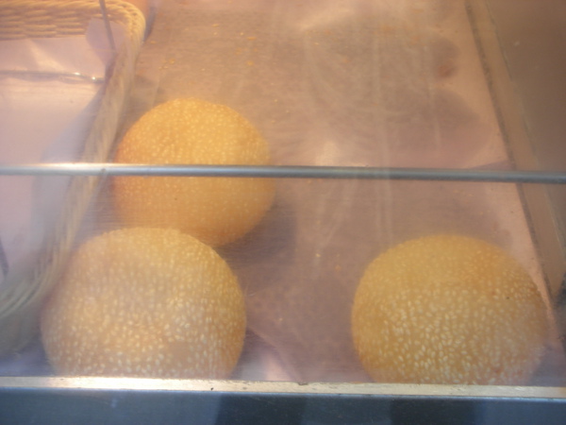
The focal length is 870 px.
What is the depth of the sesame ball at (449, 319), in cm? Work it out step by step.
Edge pixels: (351, 311), (546, 311)
Actual span ≈ 9.7 cm
Apparent span = 546 - 351 = 195 px
Distance = focal length × actual span / apparent span = 870 × 9.7 / 195 = 43.3 cm
